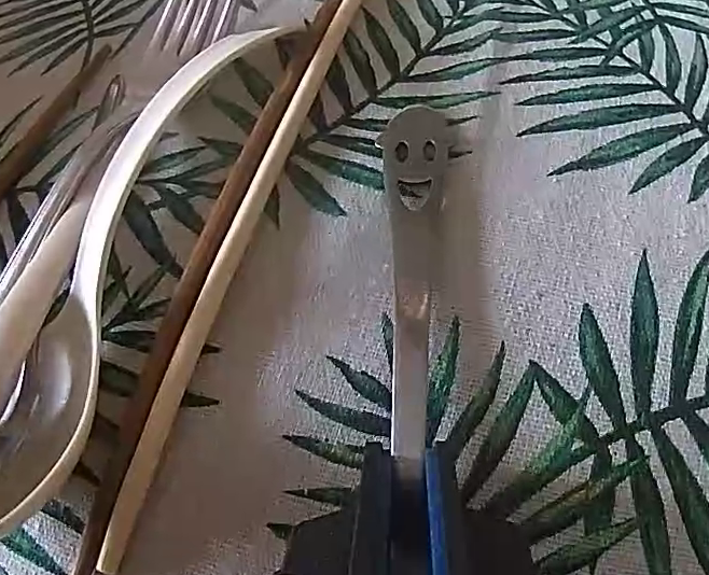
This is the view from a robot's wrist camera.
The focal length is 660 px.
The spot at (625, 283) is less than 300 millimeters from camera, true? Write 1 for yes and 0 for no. 1
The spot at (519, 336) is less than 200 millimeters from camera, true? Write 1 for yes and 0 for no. 1
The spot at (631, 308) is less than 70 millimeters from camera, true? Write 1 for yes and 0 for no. 0
